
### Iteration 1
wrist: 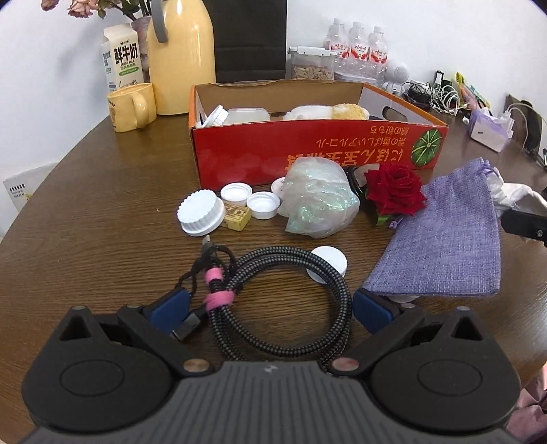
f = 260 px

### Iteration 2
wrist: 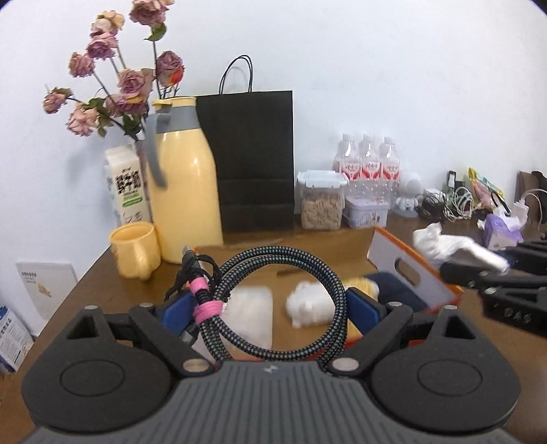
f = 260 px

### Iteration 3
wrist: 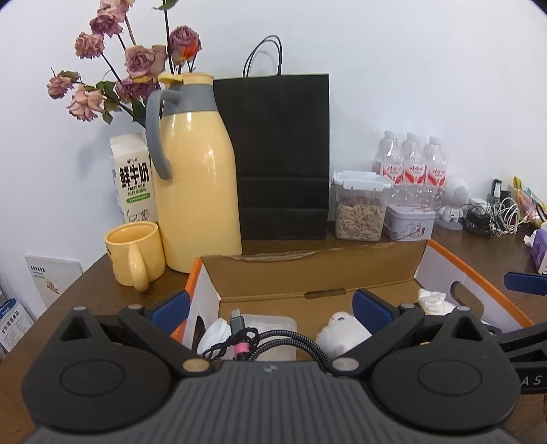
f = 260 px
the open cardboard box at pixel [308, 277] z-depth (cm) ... 33.0
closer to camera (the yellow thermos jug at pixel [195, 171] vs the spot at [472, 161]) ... yellow thermos jug at pixel [195, 171]
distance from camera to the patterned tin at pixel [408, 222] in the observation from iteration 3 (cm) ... 47.8
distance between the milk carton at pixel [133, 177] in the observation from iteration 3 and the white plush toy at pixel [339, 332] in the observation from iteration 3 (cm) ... 43.6
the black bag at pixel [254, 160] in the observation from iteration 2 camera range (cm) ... 56.2
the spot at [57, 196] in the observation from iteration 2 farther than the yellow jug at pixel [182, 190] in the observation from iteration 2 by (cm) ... 21.7
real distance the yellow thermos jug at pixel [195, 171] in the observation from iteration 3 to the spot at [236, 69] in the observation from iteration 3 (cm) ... 32.8
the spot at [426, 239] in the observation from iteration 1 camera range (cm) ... 17.0
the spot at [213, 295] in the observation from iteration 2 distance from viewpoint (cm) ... 13.5
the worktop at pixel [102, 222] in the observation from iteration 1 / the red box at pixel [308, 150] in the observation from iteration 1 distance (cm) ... 22.4
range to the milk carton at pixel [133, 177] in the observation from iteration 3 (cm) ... 43.3
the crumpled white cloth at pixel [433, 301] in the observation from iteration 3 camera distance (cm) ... 20.9
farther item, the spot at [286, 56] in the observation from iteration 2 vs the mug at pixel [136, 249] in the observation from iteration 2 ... spot at [286, 56] in the observation from iteration 2
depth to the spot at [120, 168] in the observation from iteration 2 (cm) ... 47.3
